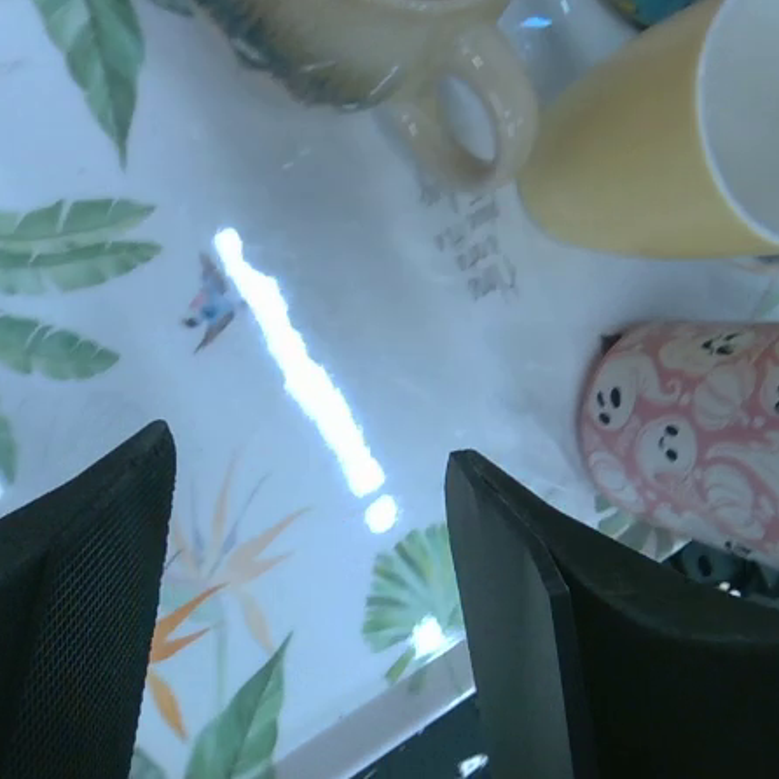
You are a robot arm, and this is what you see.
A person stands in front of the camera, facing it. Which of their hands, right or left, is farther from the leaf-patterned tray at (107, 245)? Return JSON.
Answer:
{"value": "left"}
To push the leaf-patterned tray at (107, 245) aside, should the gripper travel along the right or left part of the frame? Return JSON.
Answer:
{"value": "left"}
